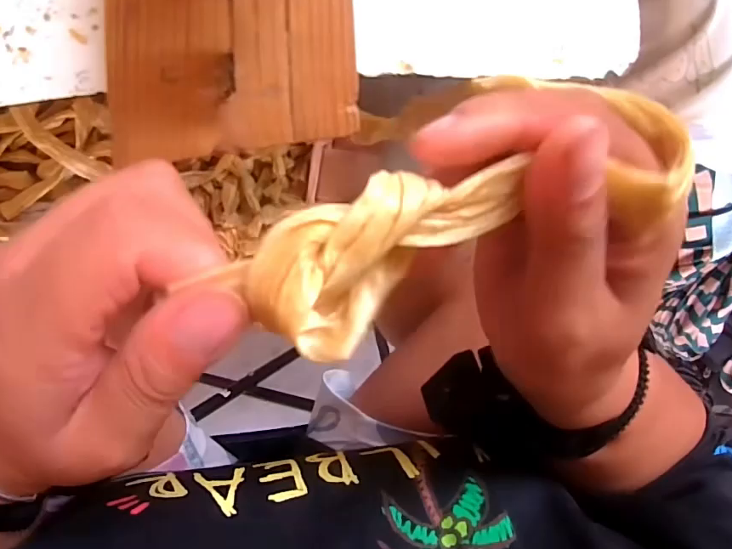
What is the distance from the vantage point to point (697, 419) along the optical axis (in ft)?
0.858

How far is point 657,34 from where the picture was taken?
13.60 inches

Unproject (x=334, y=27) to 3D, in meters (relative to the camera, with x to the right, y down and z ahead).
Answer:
(-0.009, -0.085, 0.165)

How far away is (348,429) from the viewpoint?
1.277ft

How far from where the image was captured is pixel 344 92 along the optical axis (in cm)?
17.3

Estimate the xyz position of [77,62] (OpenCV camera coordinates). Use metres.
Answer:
(-0.112, -0.083, 0.169)

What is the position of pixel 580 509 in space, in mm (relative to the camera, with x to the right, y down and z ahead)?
(109, 116, 223)

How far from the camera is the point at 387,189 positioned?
11.0 cm

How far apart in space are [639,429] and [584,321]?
12.7cm

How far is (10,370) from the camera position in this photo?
0.319ft

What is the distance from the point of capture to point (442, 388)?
236 millimetres

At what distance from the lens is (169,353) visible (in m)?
0.109

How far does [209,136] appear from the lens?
6.48 inches
